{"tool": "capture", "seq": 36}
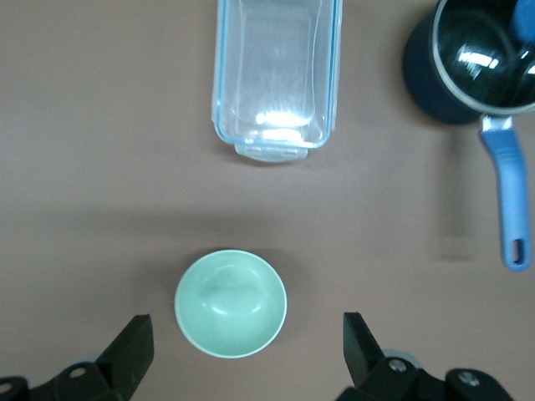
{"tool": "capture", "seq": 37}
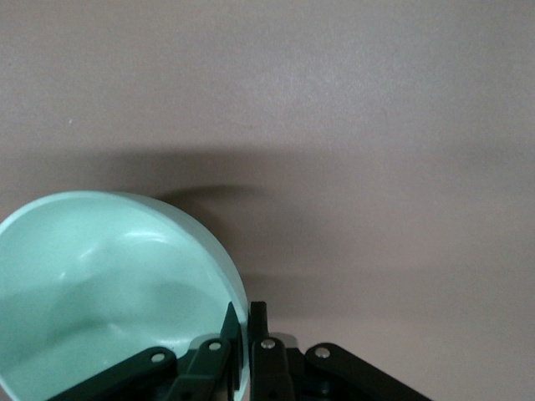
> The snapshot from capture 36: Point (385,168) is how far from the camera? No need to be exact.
Approximately 441 millimeters
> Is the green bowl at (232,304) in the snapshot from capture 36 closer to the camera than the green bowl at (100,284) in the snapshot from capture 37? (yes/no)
No
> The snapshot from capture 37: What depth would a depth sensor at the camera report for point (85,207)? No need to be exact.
Approximately 161 millimeters
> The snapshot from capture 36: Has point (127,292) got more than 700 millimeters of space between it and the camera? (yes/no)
No
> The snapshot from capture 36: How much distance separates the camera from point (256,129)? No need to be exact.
Approximately 397 millimeters
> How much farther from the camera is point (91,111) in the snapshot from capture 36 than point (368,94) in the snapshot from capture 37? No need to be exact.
250 millimeters
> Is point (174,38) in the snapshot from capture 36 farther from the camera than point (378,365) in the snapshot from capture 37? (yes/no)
Yes
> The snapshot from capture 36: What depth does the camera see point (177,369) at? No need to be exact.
Approximately 445 millimeters
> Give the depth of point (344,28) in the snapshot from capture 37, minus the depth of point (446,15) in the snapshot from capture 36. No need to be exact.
-211 millimeters
